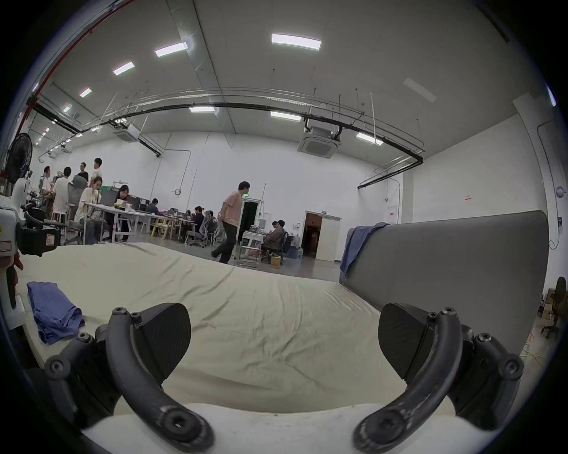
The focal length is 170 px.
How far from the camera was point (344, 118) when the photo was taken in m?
4.61

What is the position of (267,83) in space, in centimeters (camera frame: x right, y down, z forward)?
(-50.5, -437.2, 388.8)

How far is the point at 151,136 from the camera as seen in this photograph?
685.0 centimetres

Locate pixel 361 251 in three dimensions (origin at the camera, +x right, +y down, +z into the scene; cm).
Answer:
(55.4, 17.4, 111.4)

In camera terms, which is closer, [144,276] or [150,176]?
[144,276]

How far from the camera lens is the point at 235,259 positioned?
4053mm

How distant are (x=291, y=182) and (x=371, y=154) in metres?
4.12

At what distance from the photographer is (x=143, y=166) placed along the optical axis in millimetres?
6802

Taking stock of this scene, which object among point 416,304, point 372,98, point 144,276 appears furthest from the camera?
point 372,98

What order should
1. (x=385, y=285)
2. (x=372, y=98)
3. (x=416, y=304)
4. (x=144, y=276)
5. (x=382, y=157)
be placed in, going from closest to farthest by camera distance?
1. (x=416, y=304)
2. (x=144, y=276)
3. (x=385, y=285)
4. (x=372, y=98)
5. (x=382, y=157)

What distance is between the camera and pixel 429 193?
524.7 centimetres

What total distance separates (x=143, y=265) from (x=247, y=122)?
7.39 m

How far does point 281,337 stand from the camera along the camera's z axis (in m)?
0.48

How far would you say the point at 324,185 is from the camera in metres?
7.48

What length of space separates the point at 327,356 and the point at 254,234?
347.8 centimetres

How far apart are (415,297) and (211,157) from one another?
8.57 meters

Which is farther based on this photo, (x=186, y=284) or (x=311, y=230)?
(x=311, y=230)

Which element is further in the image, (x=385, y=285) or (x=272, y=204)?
(x=272, y=204)

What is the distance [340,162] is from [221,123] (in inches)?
222.47

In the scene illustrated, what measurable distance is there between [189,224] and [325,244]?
5589 mm

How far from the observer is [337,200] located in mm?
7493

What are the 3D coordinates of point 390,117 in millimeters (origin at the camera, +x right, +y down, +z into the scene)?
(3522, -3600, 4017)

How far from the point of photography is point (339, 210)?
24.568ft
